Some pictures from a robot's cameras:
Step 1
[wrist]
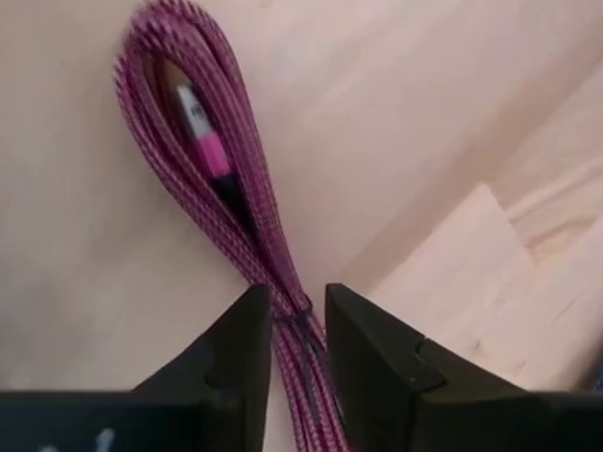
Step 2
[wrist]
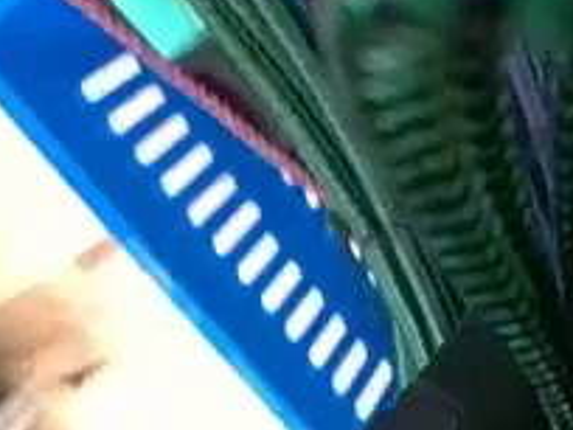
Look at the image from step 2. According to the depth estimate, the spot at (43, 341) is 27cm from the camera.
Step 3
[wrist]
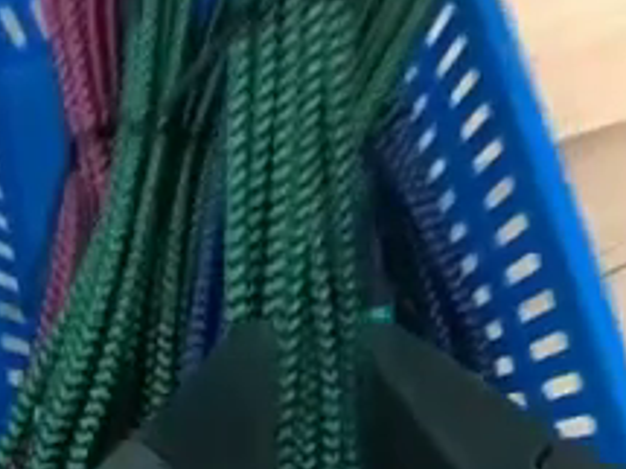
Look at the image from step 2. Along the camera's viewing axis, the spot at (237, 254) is 17cm out.
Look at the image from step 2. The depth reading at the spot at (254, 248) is 17cm.
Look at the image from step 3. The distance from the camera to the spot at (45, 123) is 22cm.
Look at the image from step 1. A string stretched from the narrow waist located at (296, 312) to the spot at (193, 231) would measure 4cm.
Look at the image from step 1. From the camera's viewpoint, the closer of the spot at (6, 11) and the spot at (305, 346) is the spot at (6, 11).
